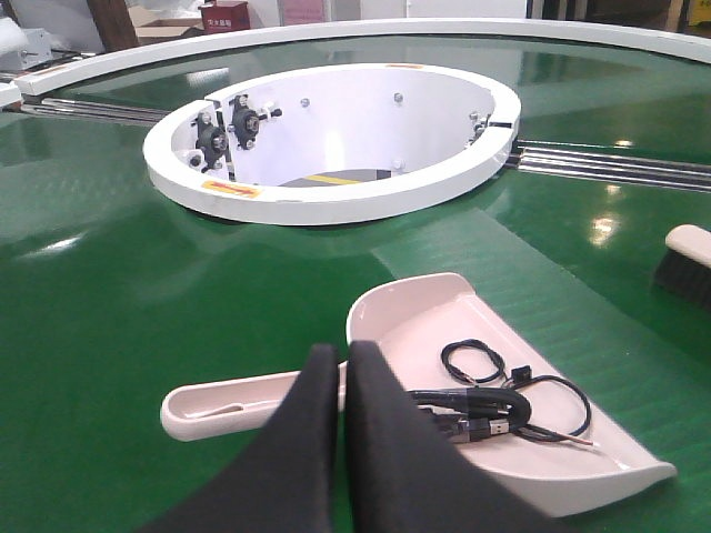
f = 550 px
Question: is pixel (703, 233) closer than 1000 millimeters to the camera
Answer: Yes

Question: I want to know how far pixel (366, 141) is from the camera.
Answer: 1196 millimeters

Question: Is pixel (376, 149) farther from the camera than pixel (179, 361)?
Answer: Yes

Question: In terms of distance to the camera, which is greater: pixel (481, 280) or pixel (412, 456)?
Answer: Pixel (481, 280)

